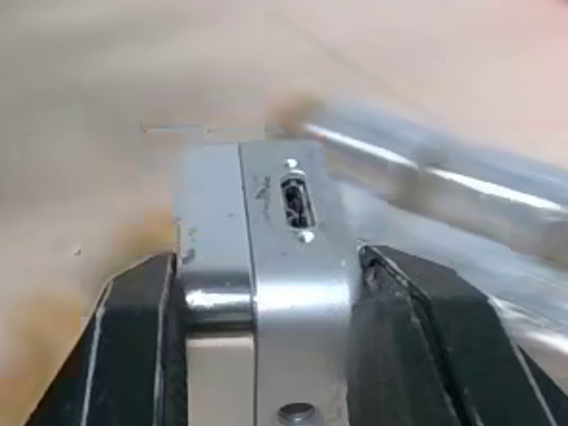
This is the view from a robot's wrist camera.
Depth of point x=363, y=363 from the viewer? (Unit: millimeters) Around 85 millimeters.
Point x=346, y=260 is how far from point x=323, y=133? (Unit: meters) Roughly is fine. Around 0.16 meters.
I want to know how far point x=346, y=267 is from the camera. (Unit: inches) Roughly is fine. Around 4 inches.
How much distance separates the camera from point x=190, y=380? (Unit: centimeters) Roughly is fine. Around 9 centimeters.
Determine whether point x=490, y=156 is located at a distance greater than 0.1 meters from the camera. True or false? True.
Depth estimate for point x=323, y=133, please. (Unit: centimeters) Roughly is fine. Around 25 centimeters.
